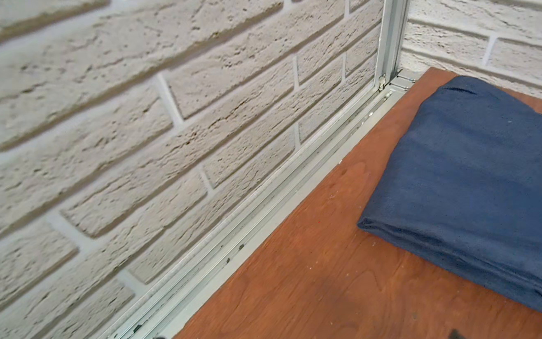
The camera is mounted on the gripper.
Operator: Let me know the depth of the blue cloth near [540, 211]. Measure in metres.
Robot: about 0.249 metres
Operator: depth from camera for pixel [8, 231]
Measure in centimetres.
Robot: about 21.0 centimetres
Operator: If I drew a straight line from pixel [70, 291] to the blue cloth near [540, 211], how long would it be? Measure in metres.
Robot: about 0.454 metres
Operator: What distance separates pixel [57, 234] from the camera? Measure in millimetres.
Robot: about 232 millimetres
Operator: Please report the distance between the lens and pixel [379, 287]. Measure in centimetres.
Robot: about 24.3 centimetres
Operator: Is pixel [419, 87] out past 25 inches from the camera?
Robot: nope
